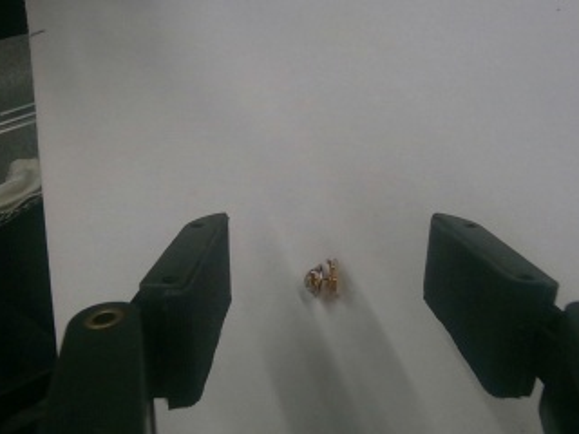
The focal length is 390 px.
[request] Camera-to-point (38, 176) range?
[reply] 29.5 cm.
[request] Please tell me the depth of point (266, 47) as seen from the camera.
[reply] 19.9 cm.
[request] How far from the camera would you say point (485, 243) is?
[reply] 8.2 cm.
